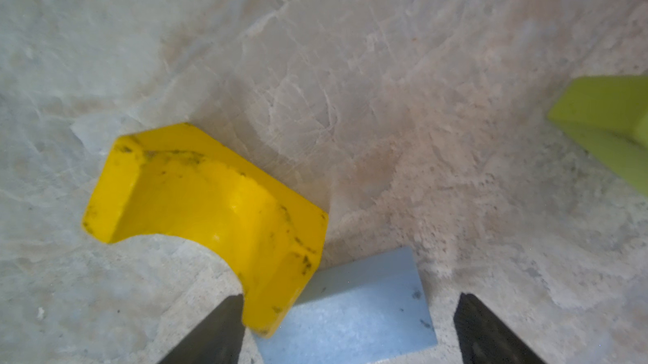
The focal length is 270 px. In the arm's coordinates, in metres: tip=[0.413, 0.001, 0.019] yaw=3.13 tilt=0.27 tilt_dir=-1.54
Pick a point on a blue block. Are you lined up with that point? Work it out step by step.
Blue block: pixel (354, 310)
Going straight down, the gripper lands at: (349, 311)
Offset right in the image ≈ 0.002 m
Offset up in the image ≈ 0.002 m
Image right, in the arm's axes = (cos(yaw), sin(yaw)) = (cos(3.13), sin(3.13)) = (-1.000, 0.012)
Image up, in the arm's axes = (-sin(yaw), cos(yaw)) = (-0.012, -1.000)
Move = offset right × image right + offset up × image up = 0.002 × (-1.000, 0.012) + 0.002 × (-0.012, -1.000) = (-0.002, -0.002) m
New position = tip + move = (0.413, 0.001) + (-0.002, -0.002) = (0.411, -0.001) m
Distance to move = √((-0.002)² + (-0.002)²) = 0.003 m
Lined up (within 0.02 m)? 0.003 < 0.02, so yes
